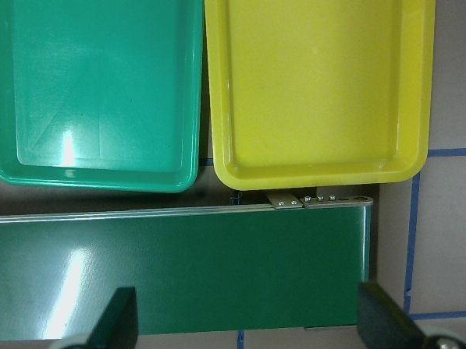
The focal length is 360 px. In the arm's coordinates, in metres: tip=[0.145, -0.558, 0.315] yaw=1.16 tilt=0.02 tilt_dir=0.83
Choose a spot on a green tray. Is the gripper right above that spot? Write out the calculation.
Green tray: pixel (94, 56)
Where the gripper would land: (224, 182)
Offset right in the image ≈ -0.156 m
Offset up in the image ≈ 0.157 m
Image right, in the arm's axes = (cos(yaw), sin(yaw)) = (cos(1.16), sin(1.16)) = (0.399, 0.917)
Image up, in the arm's axes = (-sin(yaw), cos(yaw)) = (-0.917, 0.399)
Move = offset right × image right + offset up × image up = -0.156 × (0.399, 0.917) + 0.157 × (-0.917, 0.399) = (-0.206, -0.080) m
Target = tip + move = (0.145, -0.558) + (-0.206, -0.080) = (-0.061, -0.638) m
Distance to move = √((-0.206)² + (-0.080)²) = 0.221 m
Lined up (within 0.02 m)? 0.221 ≥ 0.02, so no
